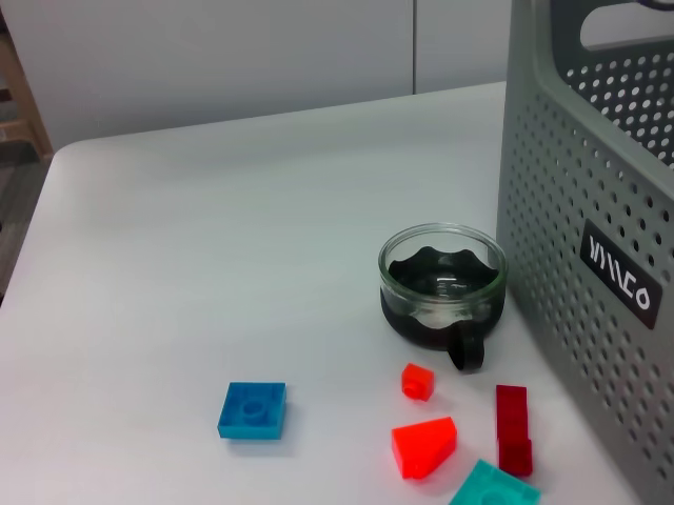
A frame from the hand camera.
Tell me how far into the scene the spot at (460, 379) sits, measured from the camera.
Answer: About 0.362 m.
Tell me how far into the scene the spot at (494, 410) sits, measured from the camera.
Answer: About 0.343 m.
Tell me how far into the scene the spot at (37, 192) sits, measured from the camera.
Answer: About 2.114 m.
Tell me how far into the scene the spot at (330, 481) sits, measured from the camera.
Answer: About 0.316 m.
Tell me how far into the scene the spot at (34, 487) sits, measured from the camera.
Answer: About 0.325 m.
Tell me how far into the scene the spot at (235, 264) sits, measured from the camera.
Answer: About 0.461 m.
